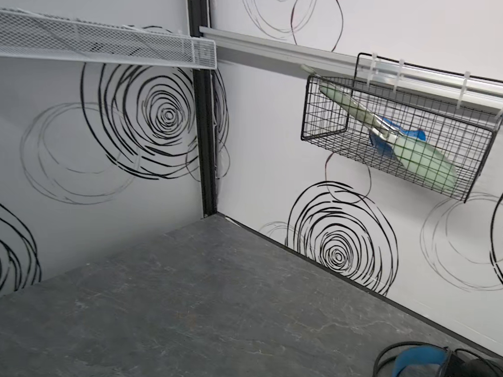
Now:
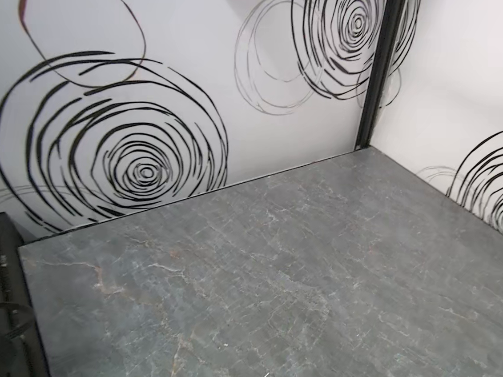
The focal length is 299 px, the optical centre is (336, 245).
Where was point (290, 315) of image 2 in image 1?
out of view
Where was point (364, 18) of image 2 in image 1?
[174, 110]
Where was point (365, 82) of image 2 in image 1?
[195, 160]
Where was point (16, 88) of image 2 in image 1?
out of view
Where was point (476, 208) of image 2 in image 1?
[309, 252]
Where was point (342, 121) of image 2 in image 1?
[179, 196]
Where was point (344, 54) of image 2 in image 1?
[161, 141]
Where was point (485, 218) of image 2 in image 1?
[316, 259]
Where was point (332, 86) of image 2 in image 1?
[157, 169]
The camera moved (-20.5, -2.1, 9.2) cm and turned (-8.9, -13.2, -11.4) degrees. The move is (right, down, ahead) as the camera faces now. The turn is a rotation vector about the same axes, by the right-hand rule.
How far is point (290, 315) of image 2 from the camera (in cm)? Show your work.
In image 1: out of view, so can't triangulate
Estimated depth ~ 39.3 cm
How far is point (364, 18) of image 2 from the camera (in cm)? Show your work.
In image 1: (174, 110)
Lens distortion: small, but non-square pixels can throw off triangulation
Estimated depth ~ 63.4 cm
